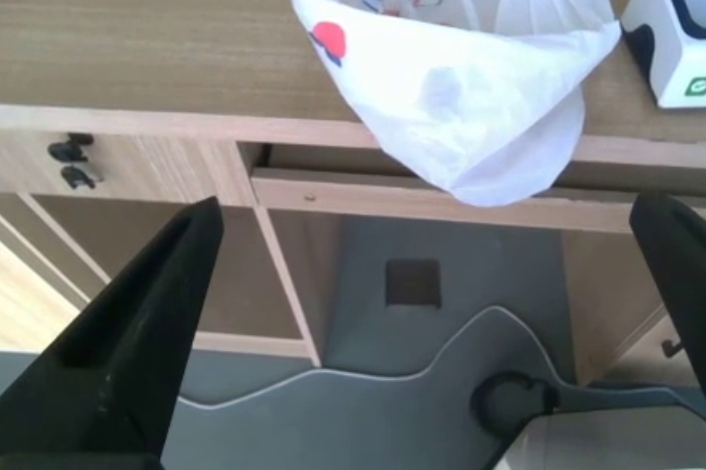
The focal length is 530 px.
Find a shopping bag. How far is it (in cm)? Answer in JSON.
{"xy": [445, 29], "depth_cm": 31.9}
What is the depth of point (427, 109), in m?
0.33
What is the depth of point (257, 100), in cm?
43.4
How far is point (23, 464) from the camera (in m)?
0.07
